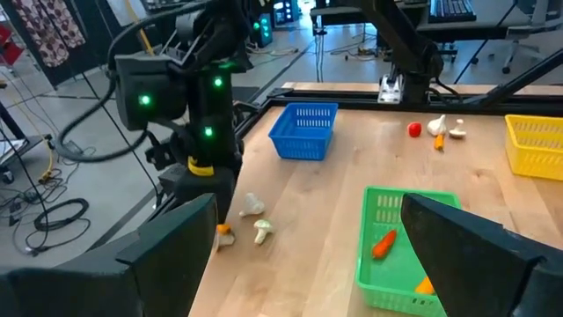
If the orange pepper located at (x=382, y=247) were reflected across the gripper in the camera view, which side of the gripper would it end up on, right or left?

Left.

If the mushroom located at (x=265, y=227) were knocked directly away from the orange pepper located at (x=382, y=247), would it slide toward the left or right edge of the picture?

Left.

